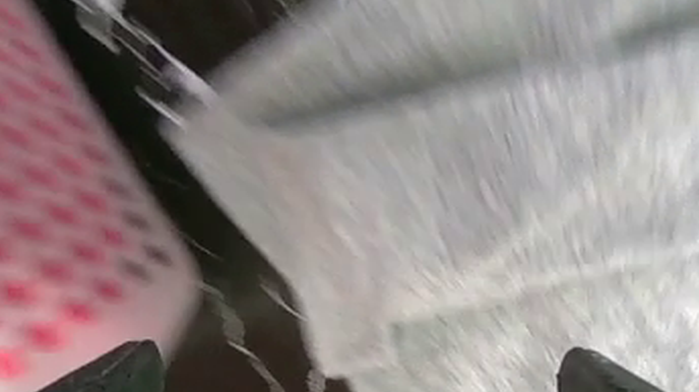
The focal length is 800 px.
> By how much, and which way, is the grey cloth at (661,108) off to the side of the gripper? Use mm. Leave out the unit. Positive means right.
+64
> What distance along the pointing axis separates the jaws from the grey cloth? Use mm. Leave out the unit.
52
